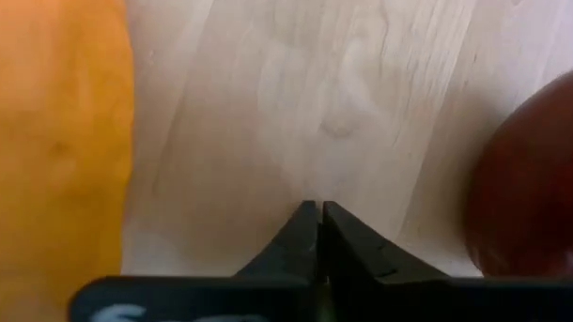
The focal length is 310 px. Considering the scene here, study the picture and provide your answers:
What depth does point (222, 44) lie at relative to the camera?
8.3 cm

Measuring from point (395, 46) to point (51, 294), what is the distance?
0.124 m

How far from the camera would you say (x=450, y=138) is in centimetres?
10.6

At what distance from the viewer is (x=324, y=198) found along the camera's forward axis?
0.315 feet

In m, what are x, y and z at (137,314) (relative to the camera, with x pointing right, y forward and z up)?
(-0.018, 0.036, -0.018)

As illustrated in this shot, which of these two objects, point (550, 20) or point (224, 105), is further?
point (550, 20)

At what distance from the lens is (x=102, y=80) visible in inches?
3.06

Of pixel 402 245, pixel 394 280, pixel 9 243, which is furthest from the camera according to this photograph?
pixel 402 245

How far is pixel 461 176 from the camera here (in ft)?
0.367

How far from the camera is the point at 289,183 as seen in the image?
0.305 feet

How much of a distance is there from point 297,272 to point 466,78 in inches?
3.57

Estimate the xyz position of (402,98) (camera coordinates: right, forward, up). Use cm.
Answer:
(3.8, 9.8, 2.0)

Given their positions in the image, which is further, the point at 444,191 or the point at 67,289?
the point at 444,191

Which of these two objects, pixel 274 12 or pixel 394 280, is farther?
pixel 274 12

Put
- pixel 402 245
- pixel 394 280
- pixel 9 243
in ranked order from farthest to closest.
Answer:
pixel 402 245 → pixel 9 243 → pixel 394 280

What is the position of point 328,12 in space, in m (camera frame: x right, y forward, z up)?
(0.012, 0.089, 0.044)

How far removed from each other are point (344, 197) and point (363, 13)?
0.057 metres

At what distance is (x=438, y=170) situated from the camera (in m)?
0.107

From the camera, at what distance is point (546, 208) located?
83 millimetres

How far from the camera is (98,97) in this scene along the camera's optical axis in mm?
78

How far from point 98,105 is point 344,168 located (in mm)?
71
